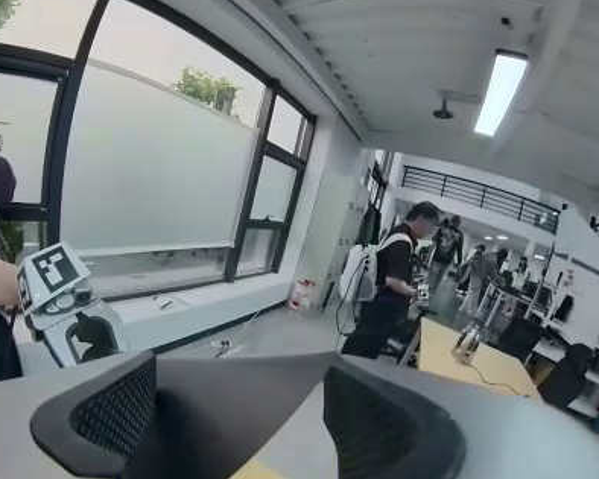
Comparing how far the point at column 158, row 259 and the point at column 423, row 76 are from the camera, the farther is the point at column 423, row 76.
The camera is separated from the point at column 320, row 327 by 2.9 m.
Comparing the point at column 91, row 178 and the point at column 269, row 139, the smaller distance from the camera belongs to the point at column 91, row 178.
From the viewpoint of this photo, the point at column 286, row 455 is 1.1 m away.
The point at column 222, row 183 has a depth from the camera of 2.0 m.
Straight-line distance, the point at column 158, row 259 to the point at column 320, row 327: 2.1 m.
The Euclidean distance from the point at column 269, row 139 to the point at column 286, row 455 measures 2.8 m.
